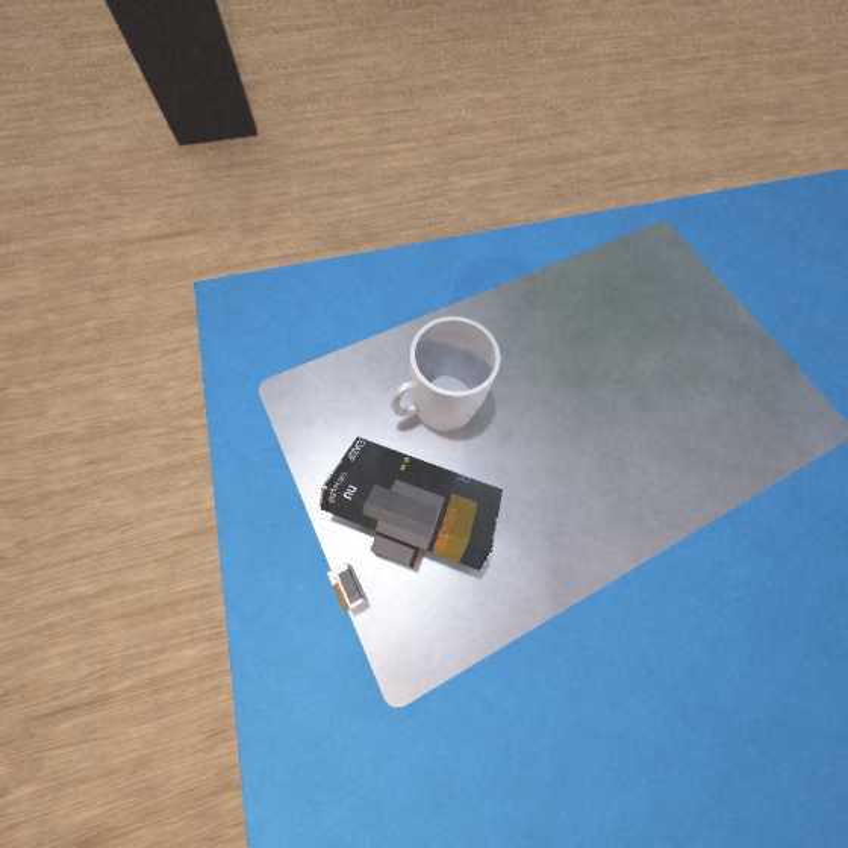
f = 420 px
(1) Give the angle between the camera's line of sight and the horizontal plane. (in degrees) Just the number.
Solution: 69
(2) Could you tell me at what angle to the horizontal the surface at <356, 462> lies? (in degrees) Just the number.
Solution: 34
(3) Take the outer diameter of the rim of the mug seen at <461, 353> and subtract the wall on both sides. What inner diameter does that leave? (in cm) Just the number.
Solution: 8.1
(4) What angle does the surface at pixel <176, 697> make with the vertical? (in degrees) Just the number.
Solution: 90
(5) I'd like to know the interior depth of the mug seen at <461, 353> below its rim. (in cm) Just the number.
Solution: 11.2
